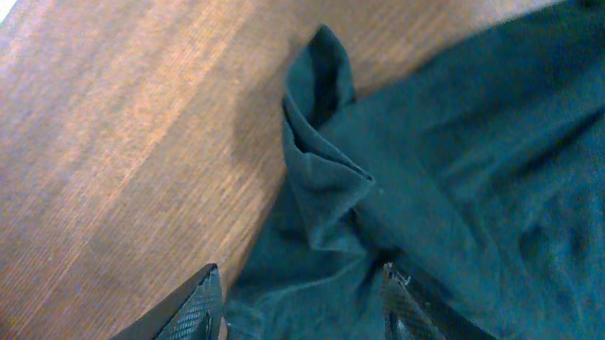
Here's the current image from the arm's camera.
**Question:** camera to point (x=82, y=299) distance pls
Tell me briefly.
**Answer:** The depth of point (x=82, y=299) is 20.6 centimetres.

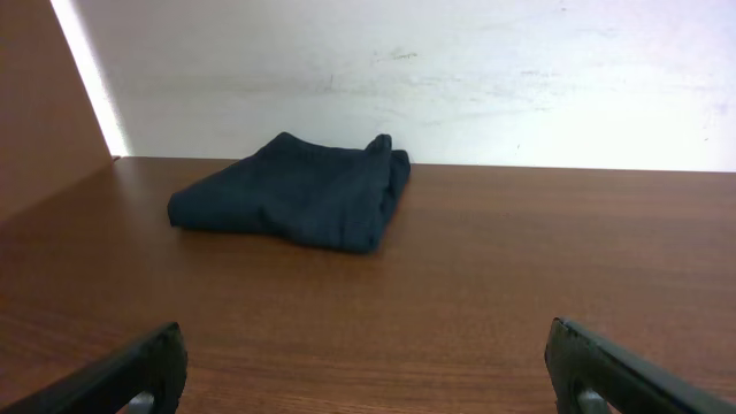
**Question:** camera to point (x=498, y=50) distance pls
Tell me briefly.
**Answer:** The depth of point (x=498, y=50) is 52.8 centimetres.

